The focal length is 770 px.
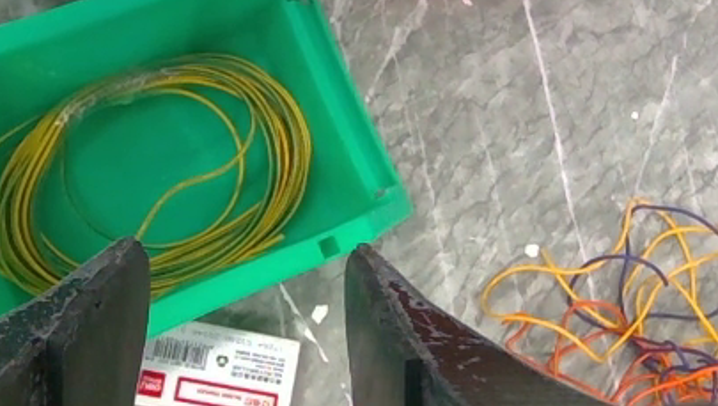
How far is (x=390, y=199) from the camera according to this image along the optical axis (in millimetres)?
316

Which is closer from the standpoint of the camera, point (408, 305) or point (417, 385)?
point (417, 385)

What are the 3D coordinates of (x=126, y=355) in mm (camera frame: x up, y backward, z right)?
(-26, -126, -39)

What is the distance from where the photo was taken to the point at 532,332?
38.2 centimetres

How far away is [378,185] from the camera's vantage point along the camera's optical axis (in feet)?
1.06

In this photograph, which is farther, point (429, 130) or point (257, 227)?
point (429, 130)

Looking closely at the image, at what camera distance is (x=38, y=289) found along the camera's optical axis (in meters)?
0.30

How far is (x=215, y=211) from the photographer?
338 millimetres

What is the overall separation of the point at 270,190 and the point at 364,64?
0.280ft

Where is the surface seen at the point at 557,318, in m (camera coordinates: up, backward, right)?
(-0.056, -0.387, 0.095)

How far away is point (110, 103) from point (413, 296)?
0.24 m

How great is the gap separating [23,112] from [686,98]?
0.34 m

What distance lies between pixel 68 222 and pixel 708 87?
0.34 meters

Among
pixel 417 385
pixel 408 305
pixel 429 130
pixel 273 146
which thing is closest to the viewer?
pixel 417 385

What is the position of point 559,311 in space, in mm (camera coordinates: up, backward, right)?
(-52, -388, 96)

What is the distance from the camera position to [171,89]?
0.33 meters

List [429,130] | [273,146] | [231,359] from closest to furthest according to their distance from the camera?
[231,359] < [273,146] < [429,130]

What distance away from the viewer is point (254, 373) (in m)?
0.32

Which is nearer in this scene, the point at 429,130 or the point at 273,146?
the point at 273,146

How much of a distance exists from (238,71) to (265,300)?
0.339 feet

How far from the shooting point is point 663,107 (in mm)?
428

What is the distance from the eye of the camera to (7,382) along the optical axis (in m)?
0.08

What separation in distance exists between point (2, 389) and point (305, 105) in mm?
268
